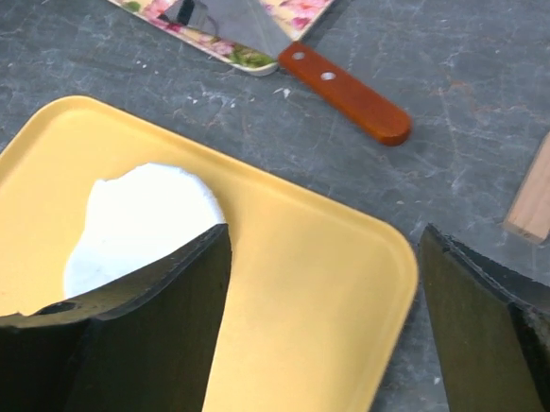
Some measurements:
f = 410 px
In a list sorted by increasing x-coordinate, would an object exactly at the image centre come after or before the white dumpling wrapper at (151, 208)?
After.
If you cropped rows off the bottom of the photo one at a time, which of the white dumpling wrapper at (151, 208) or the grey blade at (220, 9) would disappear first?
The white dumpling wrapper.
